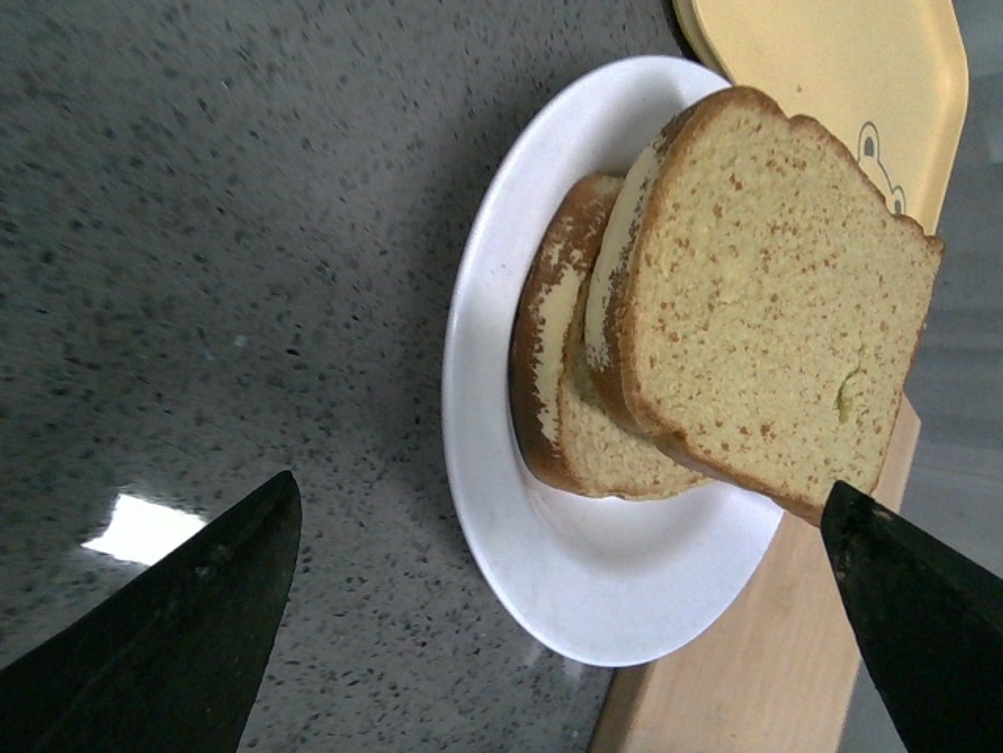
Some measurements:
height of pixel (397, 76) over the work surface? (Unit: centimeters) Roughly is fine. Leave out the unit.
0
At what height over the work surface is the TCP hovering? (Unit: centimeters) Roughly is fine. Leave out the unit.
8
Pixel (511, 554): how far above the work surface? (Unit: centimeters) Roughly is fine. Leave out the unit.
3
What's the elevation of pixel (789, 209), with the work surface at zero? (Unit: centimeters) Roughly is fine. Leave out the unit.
7
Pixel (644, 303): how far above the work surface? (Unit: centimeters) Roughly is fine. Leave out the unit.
5
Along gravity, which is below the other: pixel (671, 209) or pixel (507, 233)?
pixel (507, 233)
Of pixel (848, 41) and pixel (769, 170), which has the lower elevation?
pixel (848, 41)
